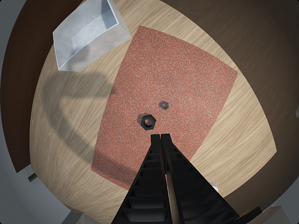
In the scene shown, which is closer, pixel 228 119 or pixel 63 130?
pixel 228 119

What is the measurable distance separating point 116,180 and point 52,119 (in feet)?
1.161

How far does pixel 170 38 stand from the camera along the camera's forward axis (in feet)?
0.746

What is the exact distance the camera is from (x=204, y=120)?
10.16 inches

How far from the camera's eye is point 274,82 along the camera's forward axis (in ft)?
2.507

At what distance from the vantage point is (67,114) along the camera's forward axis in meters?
0.329

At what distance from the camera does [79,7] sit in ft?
0.536

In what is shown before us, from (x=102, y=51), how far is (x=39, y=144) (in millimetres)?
648

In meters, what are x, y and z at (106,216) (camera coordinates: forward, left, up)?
(0.481, 0.271, -0.659)

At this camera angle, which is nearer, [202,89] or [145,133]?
[202,89]

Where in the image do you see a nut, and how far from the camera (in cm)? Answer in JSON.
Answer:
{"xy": [162, 107], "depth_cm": 25.9}

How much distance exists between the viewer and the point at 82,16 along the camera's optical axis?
0.199m

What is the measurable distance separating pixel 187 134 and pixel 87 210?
2.913ft

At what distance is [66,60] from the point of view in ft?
0.769

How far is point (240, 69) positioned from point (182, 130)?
112.0 cm

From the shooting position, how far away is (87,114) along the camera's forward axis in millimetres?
312

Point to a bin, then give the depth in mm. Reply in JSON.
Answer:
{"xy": [86, 30], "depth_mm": 250}

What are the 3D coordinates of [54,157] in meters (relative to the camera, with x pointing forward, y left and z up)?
(0.416, 0.482, -0.229)
